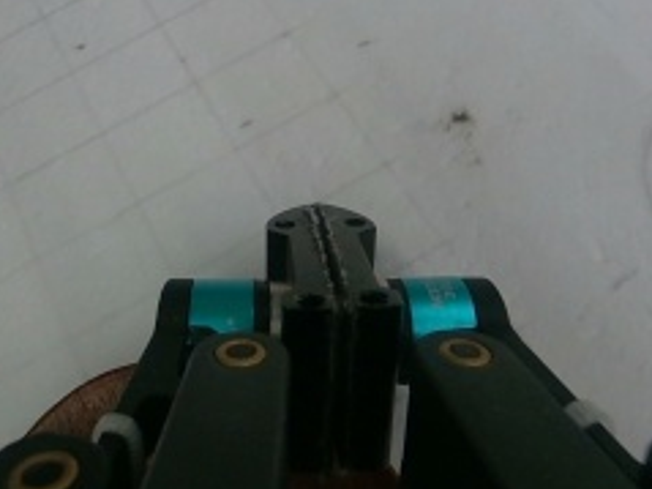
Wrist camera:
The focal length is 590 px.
Would point <366, 392> be farther from the viewpoint than point <99, 39>? Answer: No.
Could you estimate how far point <533, 337> is from the camera? Answer in centimeters. Use a full sentence. Answer: The camera's distance to point <533, 337> comes out to 10.6 cm.
Could you check which is nearer to the camera, point <366, 239> or point <31, 290>? Use a full sentence. Answer: Between point <366, 239> and point <31, 290>, the one that comes first in depth is point <366, 239>.
How far is point <410, 195> from me, looking through this camera? Answer in centimeters. Use a full sentence. Answer: The camera's distance to point <410, 195> comes out to 11.6 cm.
How far does point <301, 217> lie from the point of view of this shot? Answer in centimeters. Use a full sentence. Answer: Looking through the camera, point <301, 217> is about 9.6 cm away.
